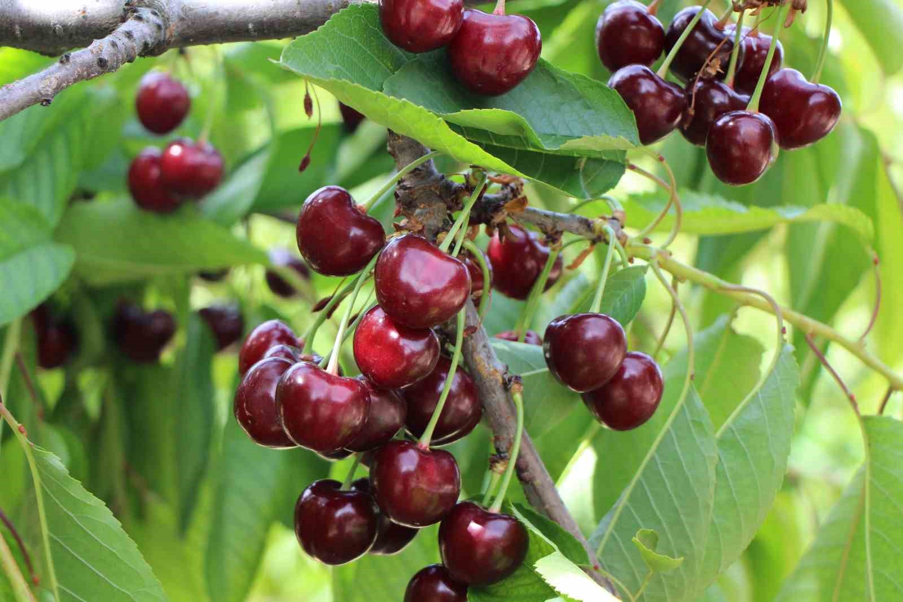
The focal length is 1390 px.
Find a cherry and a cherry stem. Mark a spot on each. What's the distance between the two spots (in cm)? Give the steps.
Cherry: at (420, 282), depth ≈ 32.8 cm
Cherry stem: at (448, 382), depth ≈ 35.0 cm
Gap in the image plane ≈ 2.6 cm
Depth gap = 35.0 − 32.8 = 2.2 cm
Distance = √(gap in the image plane² + depth gap²) = √(2.6² + 2.2²) = 3.4 cm
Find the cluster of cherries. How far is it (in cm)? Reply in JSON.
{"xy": [177, 156], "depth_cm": 53.9}
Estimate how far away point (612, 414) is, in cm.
37.7
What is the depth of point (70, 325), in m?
0.602
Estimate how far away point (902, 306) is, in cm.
58.1
